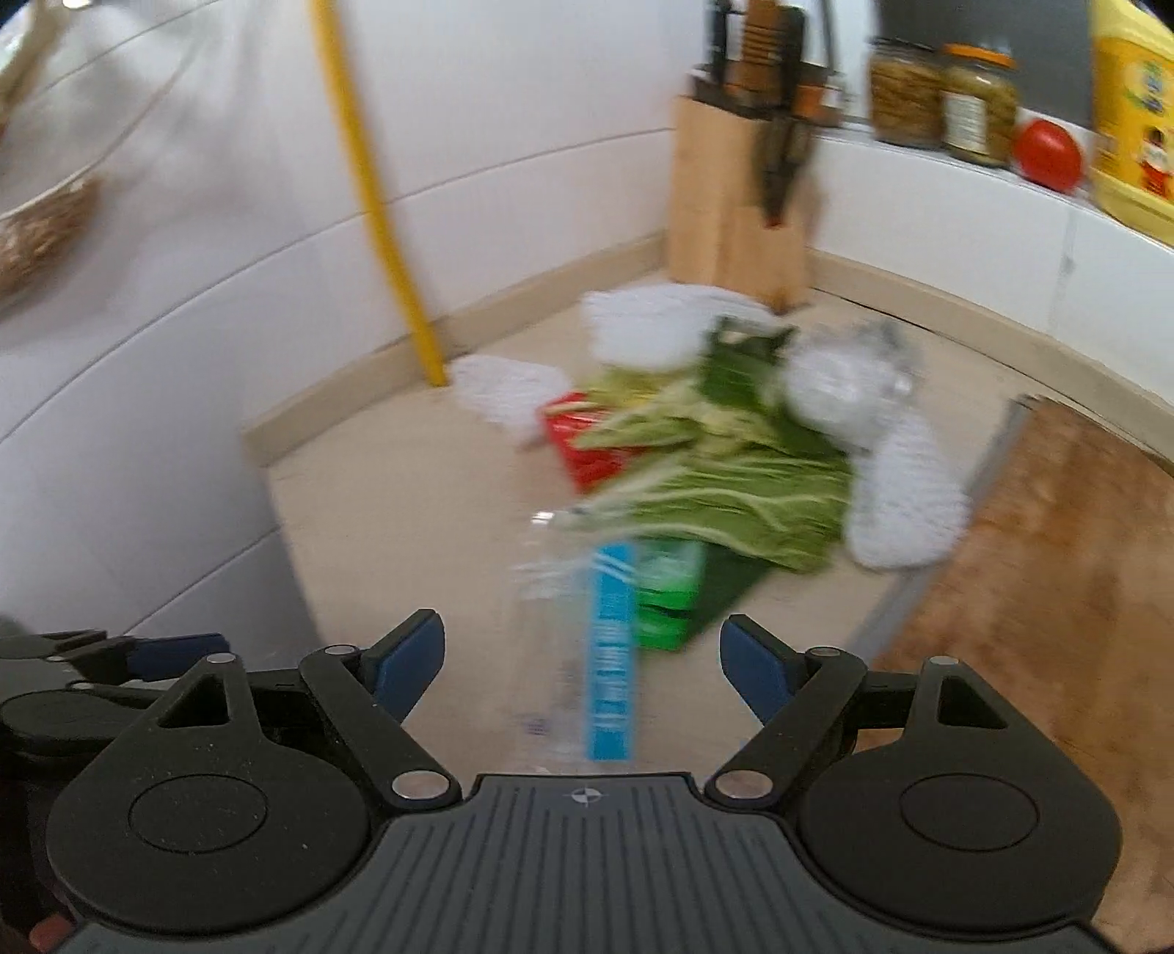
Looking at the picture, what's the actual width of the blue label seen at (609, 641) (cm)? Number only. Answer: 2.0
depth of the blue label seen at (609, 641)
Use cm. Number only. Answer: 24.0
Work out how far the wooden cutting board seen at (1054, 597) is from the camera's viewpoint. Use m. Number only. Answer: 0.200
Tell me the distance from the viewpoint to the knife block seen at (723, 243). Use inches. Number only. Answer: 18.9
